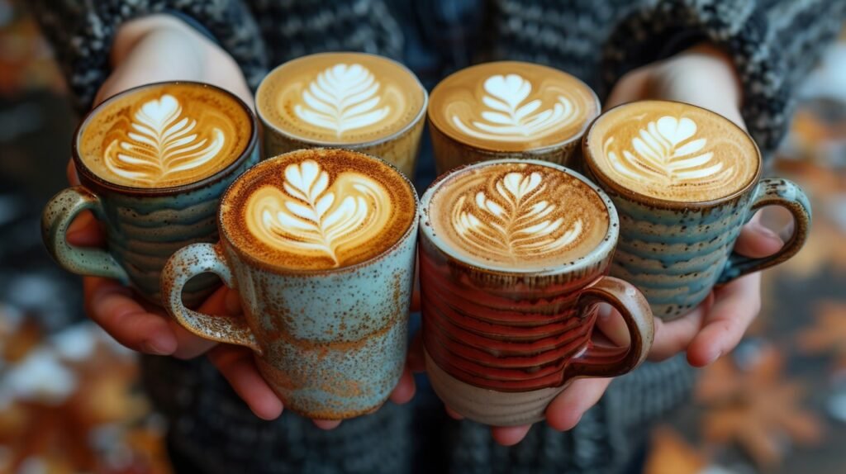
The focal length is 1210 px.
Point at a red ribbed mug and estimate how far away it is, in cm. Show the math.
Pixel: (520, 299)
Opposite edges: (513, 159), (525, 424)
Span in the image = sqrt((525 - 513)**2 + (424 - 159)**2) = 265 px
Real span ~ 11.2 cm
Distance from the camera = focal length * real span / span in the image = 1210 * 11.2 / 265 = 51.1 cm
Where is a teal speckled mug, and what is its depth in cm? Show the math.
Pixel: (314, 278)
Opposite edges: (301, 151), (326, 417)
Span in the image = sqrt((326 - 301)**2 + (417 - 151)**2) = 267 px
Real span ~ 11.4 cm
Distance from the camera = focal length * real span / span in the image = 1210 * 11.4 / 267 = 51.7 cm
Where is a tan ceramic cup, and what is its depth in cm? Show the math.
Pixel: (342, 106)
Opposite edges: (255, 98), (425, 115)
Span in the image = sqrt((425 - 255)**2 + (115 - 98)**2) = 171 px
Real span ~ 8.3 cm
Distance from the camera = focal length * real span / span in the image = 1210 * 8.3 / 171 = 58.7 cm
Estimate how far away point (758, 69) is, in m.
0.62
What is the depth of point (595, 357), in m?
0.53
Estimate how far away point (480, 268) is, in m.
0.49
